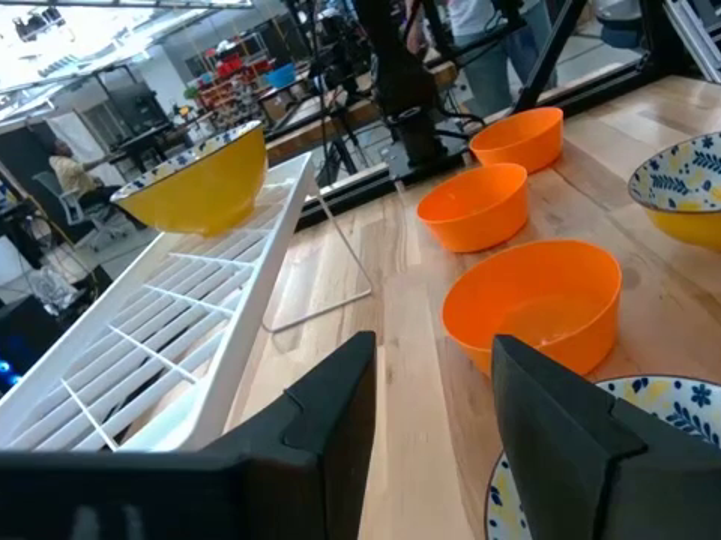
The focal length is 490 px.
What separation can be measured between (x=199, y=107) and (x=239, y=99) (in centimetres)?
34.1

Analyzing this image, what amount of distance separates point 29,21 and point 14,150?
1.205 metres

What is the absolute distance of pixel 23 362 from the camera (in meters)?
3.012

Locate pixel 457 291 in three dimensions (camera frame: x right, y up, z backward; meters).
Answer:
(0.074, -0.017, -0.366)

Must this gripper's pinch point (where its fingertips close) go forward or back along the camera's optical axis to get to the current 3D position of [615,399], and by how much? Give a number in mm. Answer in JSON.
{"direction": "back", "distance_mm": 37}

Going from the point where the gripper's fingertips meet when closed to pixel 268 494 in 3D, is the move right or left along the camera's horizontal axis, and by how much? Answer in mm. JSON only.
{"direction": "left", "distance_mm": 26}

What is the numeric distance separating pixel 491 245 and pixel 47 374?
37.6cm

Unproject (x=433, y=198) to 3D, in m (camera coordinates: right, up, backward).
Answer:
(0.085, 0.082, -0.556)

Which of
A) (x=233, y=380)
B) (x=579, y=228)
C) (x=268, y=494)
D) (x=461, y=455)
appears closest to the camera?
(x=268, y=494)

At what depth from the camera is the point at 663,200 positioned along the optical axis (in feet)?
1.229

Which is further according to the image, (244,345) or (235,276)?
(235,276)

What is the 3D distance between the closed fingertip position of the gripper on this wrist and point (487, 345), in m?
0.265

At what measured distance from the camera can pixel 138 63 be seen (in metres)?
4.251

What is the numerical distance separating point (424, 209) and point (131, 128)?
171.69 inches

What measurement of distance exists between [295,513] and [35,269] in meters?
4.325

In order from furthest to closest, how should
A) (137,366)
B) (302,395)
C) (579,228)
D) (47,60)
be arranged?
(47,60) > (579,228) > (137,366) > (302,395)

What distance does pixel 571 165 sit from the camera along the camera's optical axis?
1.824 feet

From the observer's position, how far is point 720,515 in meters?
0.041

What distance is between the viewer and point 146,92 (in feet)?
13.904

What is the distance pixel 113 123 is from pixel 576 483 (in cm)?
483.8

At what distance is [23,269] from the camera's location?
3.686 meters

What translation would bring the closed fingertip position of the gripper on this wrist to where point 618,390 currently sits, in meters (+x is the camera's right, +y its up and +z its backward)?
(0.102, -0.037, -0.109)

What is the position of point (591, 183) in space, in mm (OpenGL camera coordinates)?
(245, 92, -498)

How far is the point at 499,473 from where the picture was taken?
0.685 feet

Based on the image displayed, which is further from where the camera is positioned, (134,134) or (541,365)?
(134,134)

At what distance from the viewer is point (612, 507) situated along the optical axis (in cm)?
5.8
